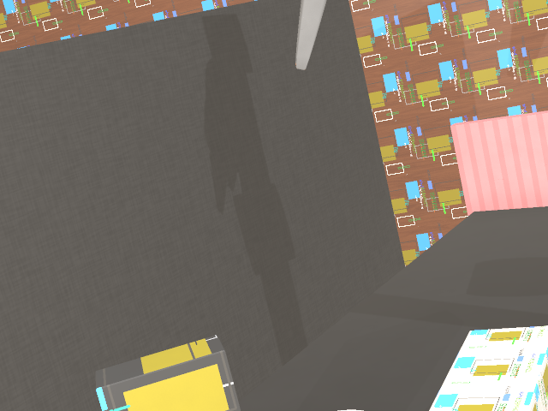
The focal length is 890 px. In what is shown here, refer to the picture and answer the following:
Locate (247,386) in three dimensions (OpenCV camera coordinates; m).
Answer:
(-0.038, 0.254, 1.251)

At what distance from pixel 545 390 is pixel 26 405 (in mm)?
608

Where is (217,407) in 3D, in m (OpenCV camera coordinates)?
(-0.038, 0.137, 0.604)

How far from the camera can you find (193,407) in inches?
23.63

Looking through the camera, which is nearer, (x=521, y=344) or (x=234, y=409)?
(x=521, y=344)

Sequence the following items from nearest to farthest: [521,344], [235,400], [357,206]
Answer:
1. [521,344]
2. [235,400]
3. [357,206]

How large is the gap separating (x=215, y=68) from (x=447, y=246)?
446 mm

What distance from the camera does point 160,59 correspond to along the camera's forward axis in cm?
115.6

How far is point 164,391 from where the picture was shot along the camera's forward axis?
0.594m

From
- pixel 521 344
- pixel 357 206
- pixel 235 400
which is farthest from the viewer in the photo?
pixel 357 206

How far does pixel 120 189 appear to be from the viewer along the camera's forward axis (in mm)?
1081

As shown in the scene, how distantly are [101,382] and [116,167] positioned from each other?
517 millimetres

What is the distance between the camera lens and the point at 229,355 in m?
1.226

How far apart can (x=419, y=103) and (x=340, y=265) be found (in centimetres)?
150.8

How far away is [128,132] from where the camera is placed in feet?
3.604

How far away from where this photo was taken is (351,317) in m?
1.155

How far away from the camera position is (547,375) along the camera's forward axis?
534 millimetres

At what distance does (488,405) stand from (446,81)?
2.430 m

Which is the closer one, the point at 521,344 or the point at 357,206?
the point at 521,344

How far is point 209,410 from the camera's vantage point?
60.3 cm

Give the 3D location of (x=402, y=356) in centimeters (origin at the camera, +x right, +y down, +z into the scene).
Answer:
(14.3, 16.8, 99.2)

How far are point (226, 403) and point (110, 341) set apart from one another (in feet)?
1.558
